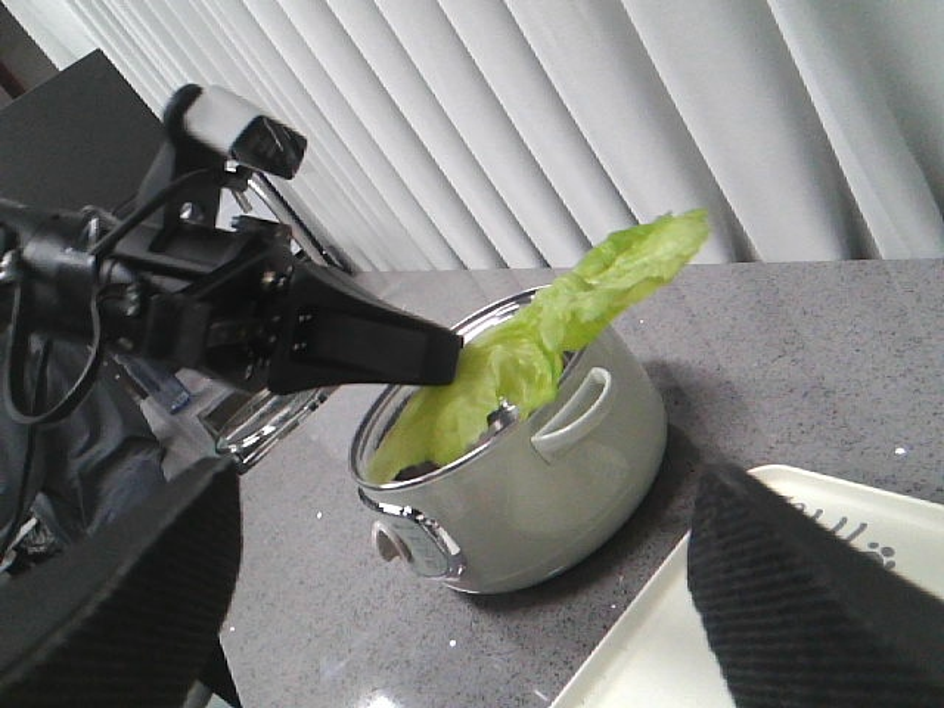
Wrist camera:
How far should you strafe to line up with the tray?
A: right by 11cm B: left by 11cm
A
Gripper needs to face the pot. What's the shift across and up/down?
A: right by 2cm, up by 23cm B: left by 2cm, down by 23cm C: left by 2cm, up by 23cm D: right by 2cm, down by 23cm
D
How far in front of the tool tip does the tray sit along the approach axis, ignoring sideways offset?
A: 24cm B: 15cm C: 10cm
A
